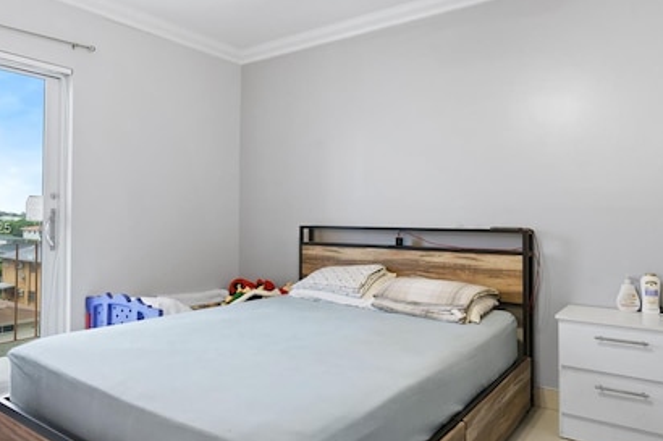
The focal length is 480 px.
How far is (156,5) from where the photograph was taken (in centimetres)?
346

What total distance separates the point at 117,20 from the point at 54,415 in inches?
112

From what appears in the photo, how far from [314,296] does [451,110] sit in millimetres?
1581

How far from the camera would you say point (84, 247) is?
3.32 m

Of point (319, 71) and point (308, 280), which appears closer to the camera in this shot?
point (308, 280)

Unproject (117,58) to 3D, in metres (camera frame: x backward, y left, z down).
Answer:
(-3.52, 1.57, -1.18)

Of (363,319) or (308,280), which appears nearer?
(363,319)

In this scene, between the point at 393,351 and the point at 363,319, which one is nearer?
the point at 393,351

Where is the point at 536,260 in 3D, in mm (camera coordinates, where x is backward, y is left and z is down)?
(-2992, -1259, 251)

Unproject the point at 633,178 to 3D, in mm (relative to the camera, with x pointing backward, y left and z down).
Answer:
(-2724, -1678, -233)

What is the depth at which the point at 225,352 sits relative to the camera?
1981 mm

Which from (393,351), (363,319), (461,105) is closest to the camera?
(393,351)

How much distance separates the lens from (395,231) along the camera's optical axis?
357cm

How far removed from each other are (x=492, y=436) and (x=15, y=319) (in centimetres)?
323

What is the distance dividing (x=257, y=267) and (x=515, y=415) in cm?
250

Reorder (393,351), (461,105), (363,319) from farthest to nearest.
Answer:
1. (461,105)
2. (363,319)
3. (393,351)

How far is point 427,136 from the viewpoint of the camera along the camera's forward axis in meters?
3.43

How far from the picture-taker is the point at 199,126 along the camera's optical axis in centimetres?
413

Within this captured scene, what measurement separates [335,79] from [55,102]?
80.6 inches

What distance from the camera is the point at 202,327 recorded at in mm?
2405

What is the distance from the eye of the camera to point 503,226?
3.10m

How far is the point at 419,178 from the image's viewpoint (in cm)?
346

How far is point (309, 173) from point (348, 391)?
8.80ft
